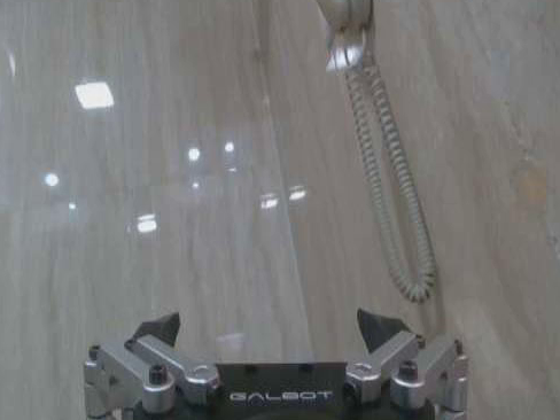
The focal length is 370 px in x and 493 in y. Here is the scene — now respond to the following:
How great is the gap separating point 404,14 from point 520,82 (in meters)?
0.17

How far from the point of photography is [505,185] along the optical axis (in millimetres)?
336

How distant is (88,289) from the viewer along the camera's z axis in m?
1.00

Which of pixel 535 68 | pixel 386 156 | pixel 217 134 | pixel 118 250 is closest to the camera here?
pixel 535 68

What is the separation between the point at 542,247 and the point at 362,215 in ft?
1.09

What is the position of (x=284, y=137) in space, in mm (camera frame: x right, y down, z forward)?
(12, -160, 1101)

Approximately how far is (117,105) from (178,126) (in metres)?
0.20

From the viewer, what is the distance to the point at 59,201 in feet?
3.43

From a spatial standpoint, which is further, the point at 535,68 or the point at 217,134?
the point at 217,134

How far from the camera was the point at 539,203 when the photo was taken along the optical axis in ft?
1.00

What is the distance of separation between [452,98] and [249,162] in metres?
0.83

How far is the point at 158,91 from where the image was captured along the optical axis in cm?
118.0

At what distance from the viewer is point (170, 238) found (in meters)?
1.07

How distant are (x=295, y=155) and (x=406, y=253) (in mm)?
568

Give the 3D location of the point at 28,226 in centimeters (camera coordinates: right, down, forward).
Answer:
(-71.8, 3.6, 101.3)

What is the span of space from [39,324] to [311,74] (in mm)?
855

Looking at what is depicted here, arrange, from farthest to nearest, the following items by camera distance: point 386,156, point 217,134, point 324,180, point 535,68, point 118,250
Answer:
point 217,134
point 118,250
point 324,180
point 386,156
point 535,68

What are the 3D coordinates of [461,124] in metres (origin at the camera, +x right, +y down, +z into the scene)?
(0.181, -0.064, 0.380)

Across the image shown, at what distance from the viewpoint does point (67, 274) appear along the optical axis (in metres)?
1.00

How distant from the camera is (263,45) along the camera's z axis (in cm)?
122.1

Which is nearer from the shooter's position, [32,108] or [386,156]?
[386,156]

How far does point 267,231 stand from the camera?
1123 mm

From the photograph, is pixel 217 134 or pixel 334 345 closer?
pixel 334 345
